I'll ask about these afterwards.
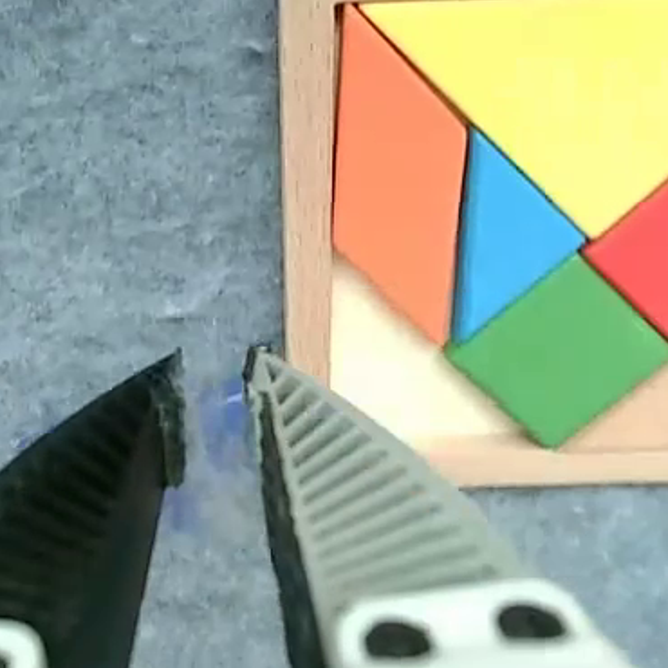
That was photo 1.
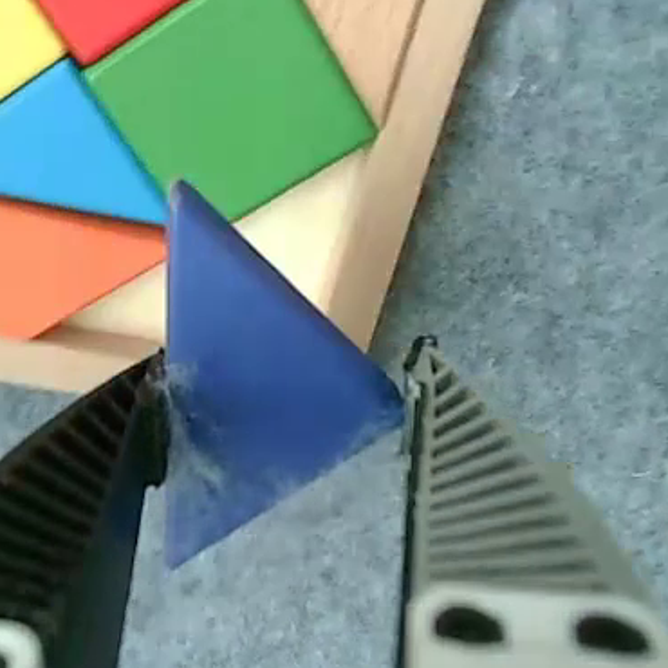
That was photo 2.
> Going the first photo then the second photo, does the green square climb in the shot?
yes
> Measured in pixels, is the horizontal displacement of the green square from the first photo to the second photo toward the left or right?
left
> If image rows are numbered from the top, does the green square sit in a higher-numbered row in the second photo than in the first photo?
no
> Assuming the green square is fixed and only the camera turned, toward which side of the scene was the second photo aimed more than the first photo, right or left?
right
